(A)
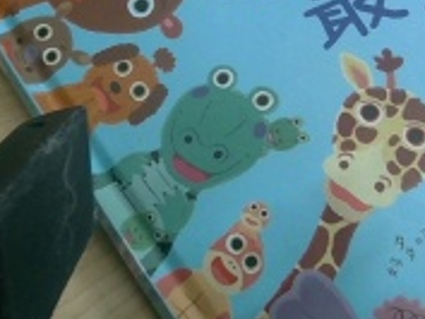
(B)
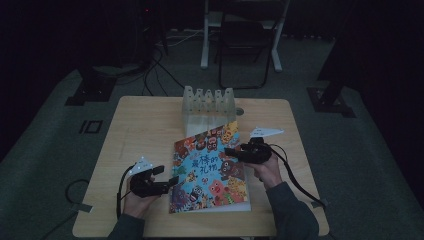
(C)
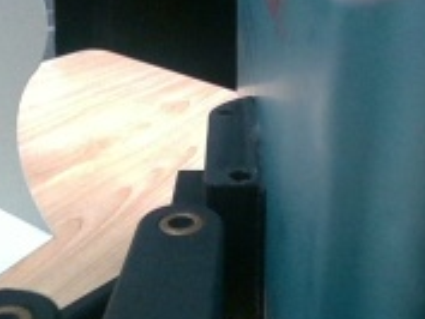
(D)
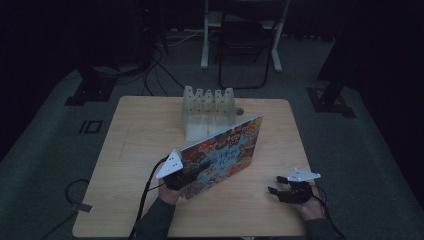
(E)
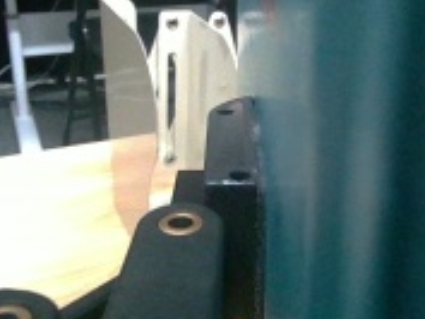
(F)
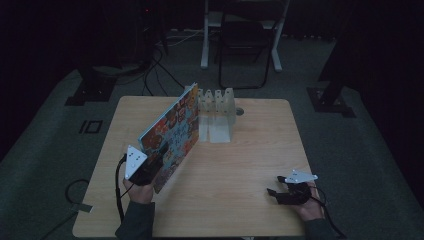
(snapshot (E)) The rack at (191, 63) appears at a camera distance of 398 mm.
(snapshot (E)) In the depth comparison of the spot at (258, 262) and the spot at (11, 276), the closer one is the spot at (258, 262).
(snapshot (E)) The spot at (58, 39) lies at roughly 1859 mm from the camera.
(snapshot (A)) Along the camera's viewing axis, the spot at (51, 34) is 176 mm out.
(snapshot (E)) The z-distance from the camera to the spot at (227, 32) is 396 mm.
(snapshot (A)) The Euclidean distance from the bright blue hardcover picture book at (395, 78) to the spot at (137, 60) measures 83 mm.
